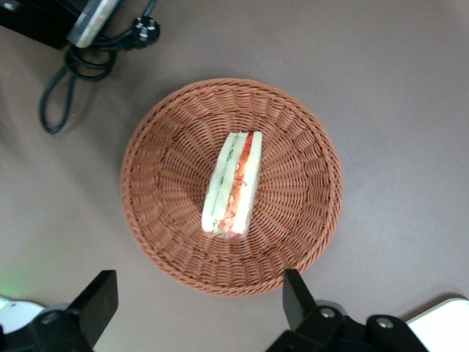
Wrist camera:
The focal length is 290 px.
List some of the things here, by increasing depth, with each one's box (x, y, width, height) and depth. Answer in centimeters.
1. wrapped sandwich: [202, 132, 60, 107], 31.7 cm
2. brown wicker basket: [121, 78, 220, 218], 41.6 cm

